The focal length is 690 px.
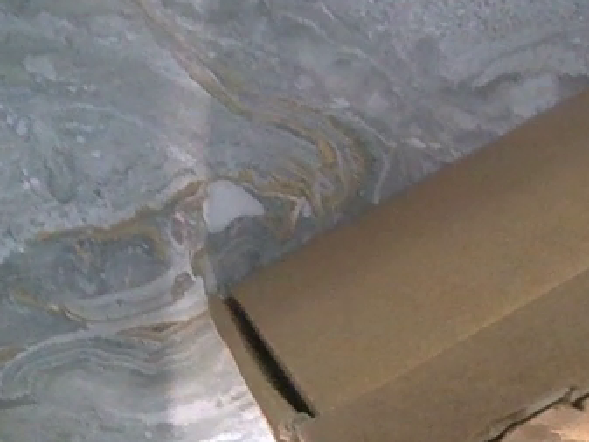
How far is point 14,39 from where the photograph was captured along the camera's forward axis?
0.25 meters

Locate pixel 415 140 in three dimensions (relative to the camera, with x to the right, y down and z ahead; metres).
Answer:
(0.048, -0.032, 0.273)

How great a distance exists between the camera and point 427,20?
27.3 centimetres

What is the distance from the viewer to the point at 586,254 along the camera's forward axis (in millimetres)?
139

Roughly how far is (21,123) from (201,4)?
0.07 m

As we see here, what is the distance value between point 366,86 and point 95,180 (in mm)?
105

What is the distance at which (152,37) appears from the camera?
256 mm

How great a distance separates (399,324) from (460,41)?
16.5 centimetres

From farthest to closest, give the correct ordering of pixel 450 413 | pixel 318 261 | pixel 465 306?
pixel 318 261
pixel 465 306
pixel 450 413

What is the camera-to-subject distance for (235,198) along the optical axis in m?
0.26

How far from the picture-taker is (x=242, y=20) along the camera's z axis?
0.857 feet

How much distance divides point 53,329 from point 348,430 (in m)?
0.17

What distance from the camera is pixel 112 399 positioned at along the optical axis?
25.4 cm

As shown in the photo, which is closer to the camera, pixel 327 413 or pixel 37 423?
pixel 327 413

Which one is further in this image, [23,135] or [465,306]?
[23,135]

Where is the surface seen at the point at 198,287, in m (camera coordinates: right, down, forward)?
(-0.035, 0.025, 0.259)

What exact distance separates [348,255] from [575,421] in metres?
0.13

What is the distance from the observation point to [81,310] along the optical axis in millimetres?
252

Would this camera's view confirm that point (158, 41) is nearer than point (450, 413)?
No

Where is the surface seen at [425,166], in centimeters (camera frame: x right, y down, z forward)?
(5.3, -2.2, 27.4)

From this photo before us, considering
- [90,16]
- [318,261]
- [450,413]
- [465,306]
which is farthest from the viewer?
[90,16]

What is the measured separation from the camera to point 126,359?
0.26 m
